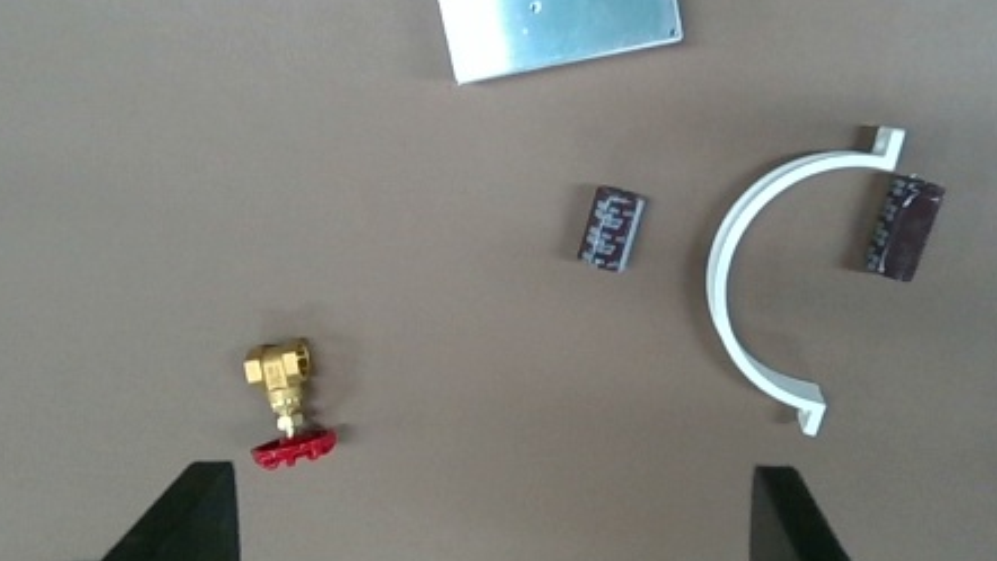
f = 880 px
Is the white curved bracket sitting left or right of the fingertips? -> Right
Teleop check — nudging the hand 0.6 metres forward, would it still be short of the white curved bracket? True or false? -> False
